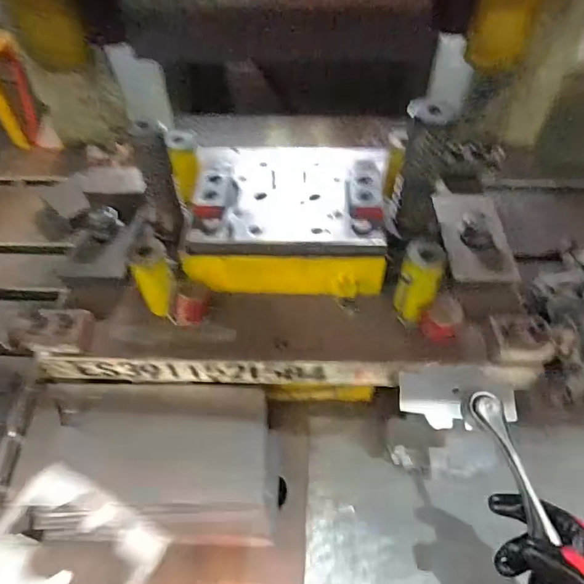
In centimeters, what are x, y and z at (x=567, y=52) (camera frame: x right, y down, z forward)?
(48.7, -42.4, 80.9)

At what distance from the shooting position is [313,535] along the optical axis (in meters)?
0.529

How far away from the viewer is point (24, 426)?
50.5cm

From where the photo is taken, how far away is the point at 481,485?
1.773ft

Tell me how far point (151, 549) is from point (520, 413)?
499 mm

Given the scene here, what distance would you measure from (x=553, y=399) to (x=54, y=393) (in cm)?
63.3

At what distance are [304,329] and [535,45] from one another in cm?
70.4

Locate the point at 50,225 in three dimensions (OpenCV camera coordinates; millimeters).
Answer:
(-434, -119, 825)

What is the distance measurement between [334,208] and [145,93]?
0.731 metres

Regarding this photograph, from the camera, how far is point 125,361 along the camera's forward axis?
0.535 metres

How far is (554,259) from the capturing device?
77.9cm

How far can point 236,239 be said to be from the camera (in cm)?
52.1

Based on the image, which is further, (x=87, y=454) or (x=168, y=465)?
(x=168, y=465)

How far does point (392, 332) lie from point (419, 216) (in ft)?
0.485

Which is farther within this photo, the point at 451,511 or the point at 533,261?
the point at 533,261

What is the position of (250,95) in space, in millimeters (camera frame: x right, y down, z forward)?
(-175, -823, 1923)

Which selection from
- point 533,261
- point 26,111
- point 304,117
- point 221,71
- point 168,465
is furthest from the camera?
point 221,71

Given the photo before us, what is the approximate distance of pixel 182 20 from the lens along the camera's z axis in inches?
65.87

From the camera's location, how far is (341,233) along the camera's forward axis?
0.519 meters

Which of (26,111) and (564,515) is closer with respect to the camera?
(564,515)

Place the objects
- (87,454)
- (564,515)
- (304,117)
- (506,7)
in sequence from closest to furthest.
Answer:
(506,7), (564,515), (87,454), (304,117)

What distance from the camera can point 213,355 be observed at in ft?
1.760

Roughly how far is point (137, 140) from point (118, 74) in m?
0.519
